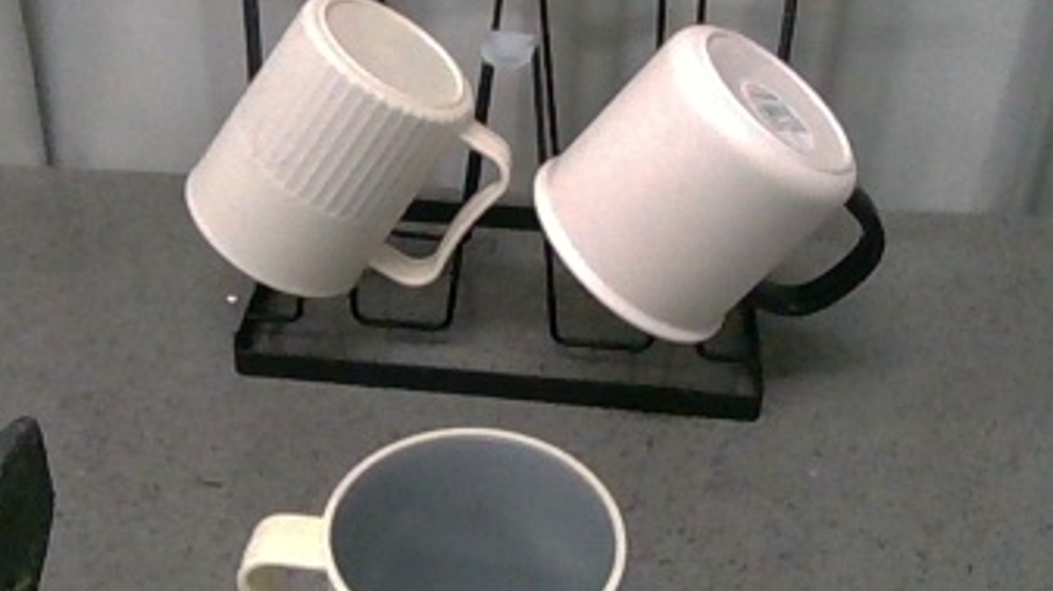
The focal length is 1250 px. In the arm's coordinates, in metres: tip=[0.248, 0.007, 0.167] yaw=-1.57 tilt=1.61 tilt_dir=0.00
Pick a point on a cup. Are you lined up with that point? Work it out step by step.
Cup: at (473, 548)
Going straight down, the gripper lands: below the image
Gap right in the image ≈ -0.002 m
Gap up in the image ≈ 0.220 m
Image right, in the arm's axes = (cos(yaw), sin(yaw)) = (cos(-1.57), sin(-1.57)) = (0.001, -1.000)
Image up, in the arm's axes = (-sin(yaw), cos(yaw)) = (1.000, 0.001)
Move = gap right · image right + gap up · image up = -0.002 · (0.001, -1.000) + 0.220 · (1.000, 0.001) = (0.220, 0.002) m
Target = tip + move = (0.248, 0.007) + (0.220, 0.002) = (0.468, 0.009) m
Length of the move = √(0.220² + 0.002²) = 0.220 m
Lined up (within 0.02 m)? 0.220 ≥ 0.02, so no
